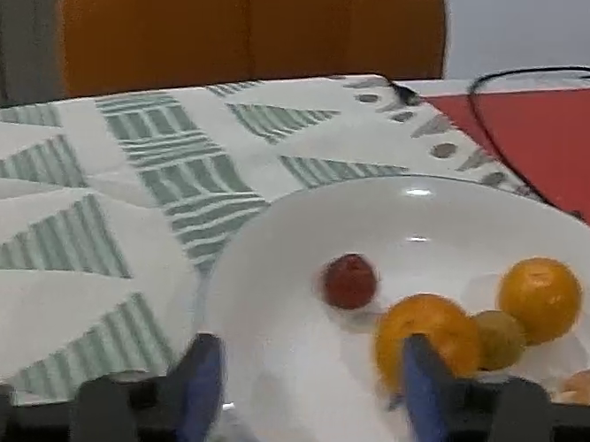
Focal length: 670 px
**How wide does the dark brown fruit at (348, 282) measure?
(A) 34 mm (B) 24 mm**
(B)

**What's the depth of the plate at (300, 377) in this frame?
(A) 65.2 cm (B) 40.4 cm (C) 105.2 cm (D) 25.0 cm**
(D)

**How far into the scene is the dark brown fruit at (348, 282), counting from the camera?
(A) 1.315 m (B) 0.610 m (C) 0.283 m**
(C)

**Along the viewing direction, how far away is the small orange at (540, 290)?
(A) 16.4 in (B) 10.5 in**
(B)

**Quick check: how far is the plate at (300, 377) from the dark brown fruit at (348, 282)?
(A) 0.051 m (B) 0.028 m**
(A)

